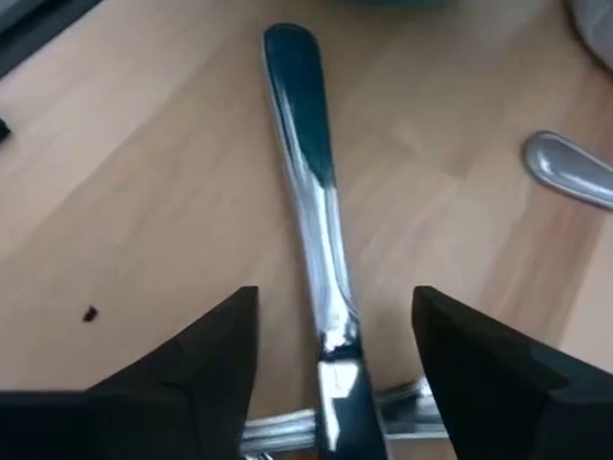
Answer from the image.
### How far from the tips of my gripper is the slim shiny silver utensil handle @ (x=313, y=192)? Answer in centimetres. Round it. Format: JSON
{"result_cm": 3}

